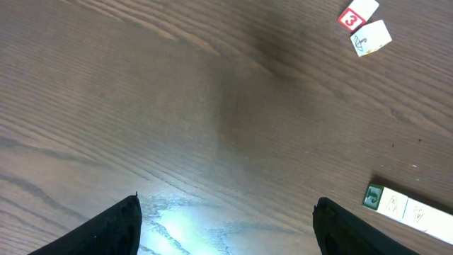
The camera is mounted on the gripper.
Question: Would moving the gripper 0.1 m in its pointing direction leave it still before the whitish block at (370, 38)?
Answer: yes

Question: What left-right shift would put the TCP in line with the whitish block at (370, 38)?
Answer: 17.9 cm right

